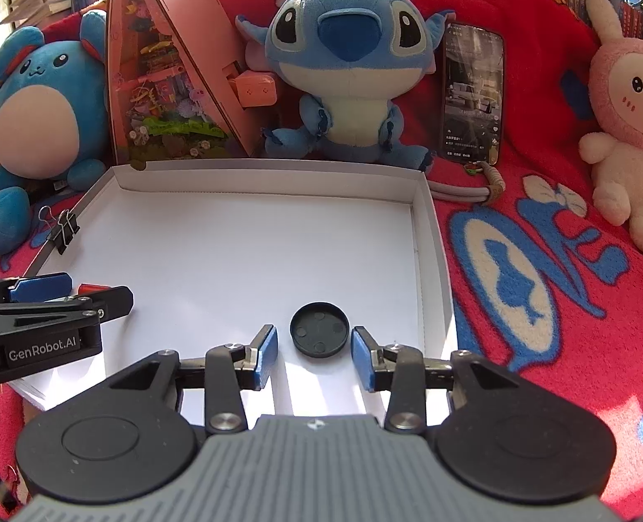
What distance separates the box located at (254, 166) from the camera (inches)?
9.5 in
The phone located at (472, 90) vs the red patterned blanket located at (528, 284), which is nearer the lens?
the red patterned blanket
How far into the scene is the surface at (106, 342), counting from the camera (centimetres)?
16.5 cm
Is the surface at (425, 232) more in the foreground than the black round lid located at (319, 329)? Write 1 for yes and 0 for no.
0
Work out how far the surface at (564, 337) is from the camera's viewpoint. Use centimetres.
16.1 cm
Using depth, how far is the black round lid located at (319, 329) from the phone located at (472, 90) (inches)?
11.6 in
